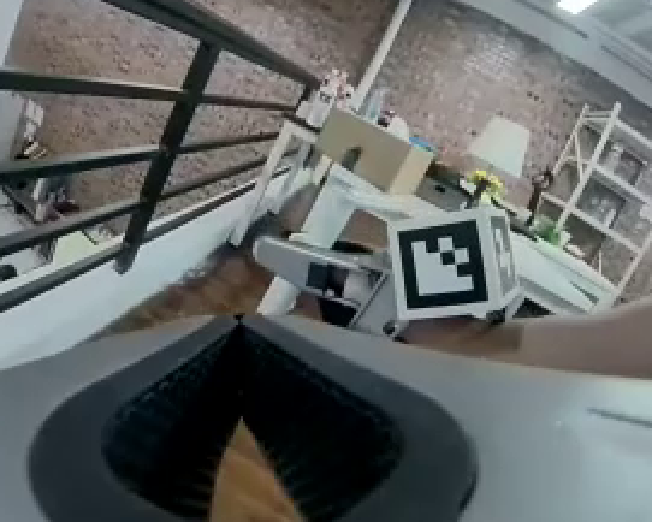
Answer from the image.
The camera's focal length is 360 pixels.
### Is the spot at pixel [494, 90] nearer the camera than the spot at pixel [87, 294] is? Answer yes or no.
no

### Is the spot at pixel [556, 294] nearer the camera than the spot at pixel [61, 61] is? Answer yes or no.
yes

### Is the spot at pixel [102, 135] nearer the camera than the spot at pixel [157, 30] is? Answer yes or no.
no

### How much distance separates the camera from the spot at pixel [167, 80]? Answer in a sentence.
The estimated depth of the spot at pixel [167, 80] from the camera is 12.3 ft.

